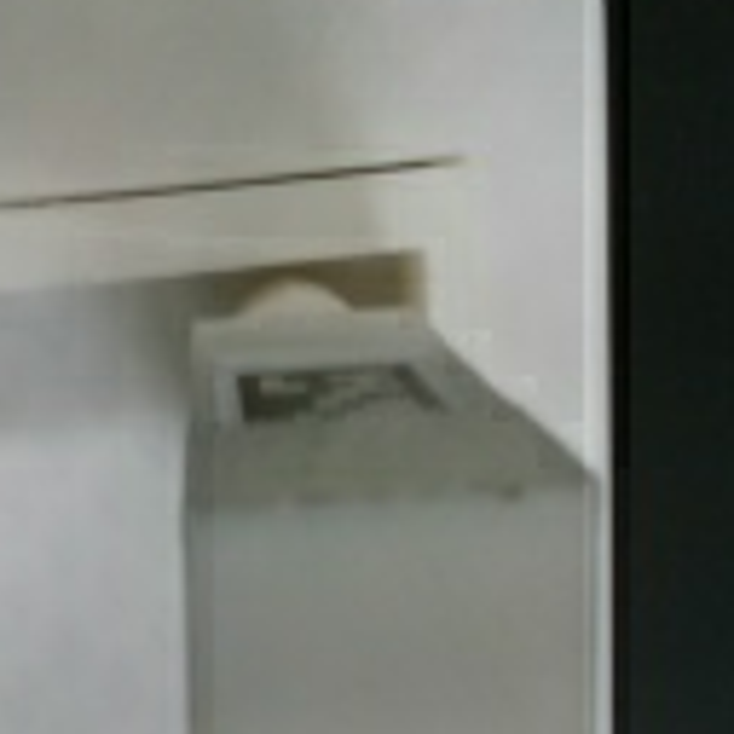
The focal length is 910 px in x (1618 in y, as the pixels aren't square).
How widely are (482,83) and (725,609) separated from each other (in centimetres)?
8.0

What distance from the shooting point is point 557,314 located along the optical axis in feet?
0.45

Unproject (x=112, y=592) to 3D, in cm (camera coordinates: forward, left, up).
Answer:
(15.4, 4.4, -2.2)

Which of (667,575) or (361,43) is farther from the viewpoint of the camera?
(667,575)

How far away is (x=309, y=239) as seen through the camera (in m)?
0.13

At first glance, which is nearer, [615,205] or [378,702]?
[378,702]

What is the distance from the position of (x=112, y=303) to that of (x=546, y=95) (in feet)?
0.24

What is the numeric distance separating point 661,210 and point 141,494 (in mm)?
95

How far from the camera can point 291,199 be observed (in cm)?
12.9

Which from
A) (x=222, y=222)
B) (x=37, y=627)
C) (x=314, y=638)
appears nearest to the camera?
(x=314, y=638)

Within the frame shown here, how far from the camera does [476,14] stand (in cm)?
13.1

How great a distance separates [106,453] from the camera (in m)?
0.15

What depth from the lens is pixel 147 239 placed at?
0.13m

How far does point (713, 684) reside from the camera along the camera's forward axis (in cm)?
17.3

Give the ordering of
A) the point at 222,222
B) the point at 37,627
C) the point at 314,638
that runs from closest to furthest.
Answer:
the point at 314,638
the point at 222,222
the point at 37,627

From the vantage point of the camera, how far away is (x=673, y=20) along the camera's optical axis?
0.16 m

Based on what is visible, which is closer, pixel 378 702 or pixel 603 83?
pixel 378 702

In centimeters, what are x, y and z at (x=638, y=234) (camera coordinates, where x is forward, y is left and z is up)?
(16.6, -4.8, 1.3)

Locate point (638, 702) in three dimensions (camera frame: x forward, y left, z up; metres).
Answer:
(0.171, -0.050, -0.035)

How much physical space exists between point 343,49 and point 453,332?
2.8 centimetres

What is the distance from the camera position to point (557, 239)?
0.443ft

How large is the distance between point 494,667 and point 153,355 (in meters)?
0.10

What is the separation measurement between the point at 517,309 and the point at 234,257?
41 millimetres
